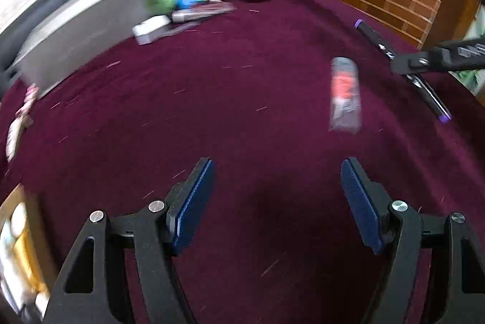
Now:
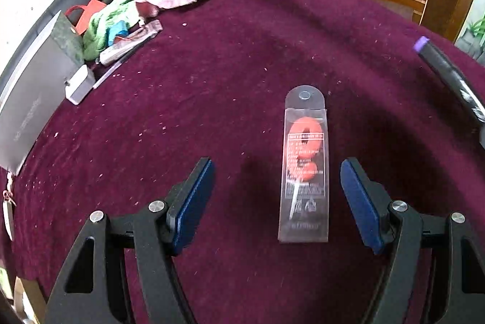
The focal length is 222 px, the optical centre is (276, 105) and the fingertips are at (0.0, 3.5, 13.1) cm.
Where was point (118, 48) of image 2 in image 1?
[194, 12]
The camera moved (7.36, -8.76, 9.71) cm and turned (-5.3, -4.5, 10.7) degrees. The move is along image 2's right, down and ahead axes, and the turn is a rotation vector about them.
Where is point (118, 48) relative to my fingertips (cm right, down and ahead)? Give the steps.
In image 1: (194, 12)
Lens distortion: too large to triangulate
Depth by eye ~ 24.2 cm
Right of the camera ~ -21.8 cm
Down from the camera ~ -7.8 cm
From the fingertips = (right, down, depth) - fingertips = (-21.8, -7.8, 24.2) - (0.0, 3.5, 13.1) = (-21.8, -11.3, 11.1) cm
Between the fingers? no
